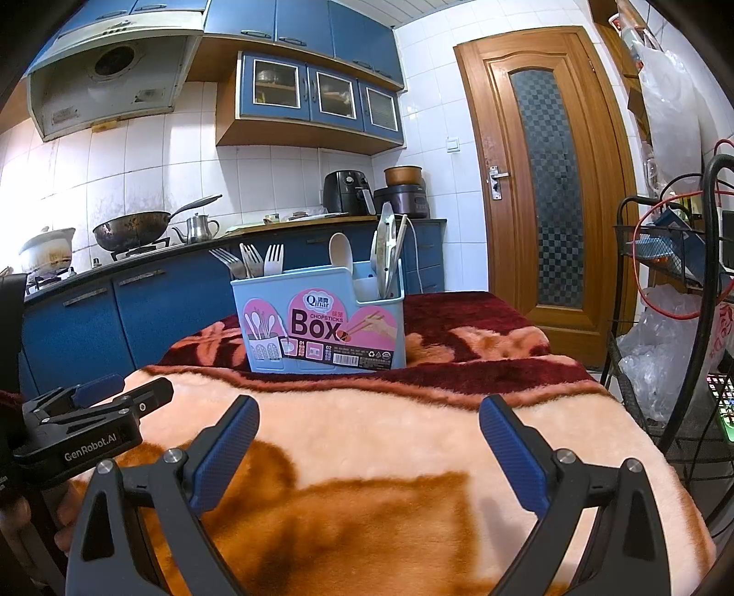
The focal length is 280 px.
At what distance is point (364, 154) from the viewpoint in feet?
5.619

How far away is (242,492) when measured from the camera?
13.7 centimetres

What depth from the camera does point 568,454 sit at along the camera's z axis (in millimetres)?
62

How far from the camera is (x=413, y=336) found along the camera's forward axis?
1.190 ft

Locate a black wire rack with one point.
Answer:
(661,284)

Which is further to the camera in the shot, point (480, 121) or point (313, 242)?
point (480, 121)

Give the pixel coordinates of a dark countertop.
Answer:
(187, 249)

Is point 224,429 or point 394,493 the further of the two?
point 394,493

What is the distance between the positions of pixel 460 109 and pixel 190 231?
156.0cm

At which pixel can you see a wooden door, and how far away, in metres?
(546, 184), 1.049 metres

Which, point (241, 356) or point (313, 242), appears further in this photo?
point (313, 242)

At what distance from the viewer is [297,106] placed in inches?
39.31

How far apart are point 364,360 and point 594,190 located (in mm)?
1391

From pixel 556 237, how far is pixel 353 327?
1311mm

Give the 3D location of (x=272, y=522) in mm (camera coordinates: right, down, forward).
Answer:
(-52, 111, 116)

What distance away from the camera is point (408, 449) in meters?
0.171

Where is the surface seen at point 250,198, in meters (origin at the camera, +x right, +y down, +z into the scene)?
(-0.596, -0.605, 1.243)

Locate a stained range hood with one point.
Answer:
(110, 87)

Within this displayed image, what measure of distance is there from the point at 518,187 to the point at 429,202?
23.39 inches

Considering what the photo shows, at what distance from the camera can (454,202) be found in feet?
4.877

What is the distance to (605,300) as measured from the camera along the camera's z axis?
3.307ft
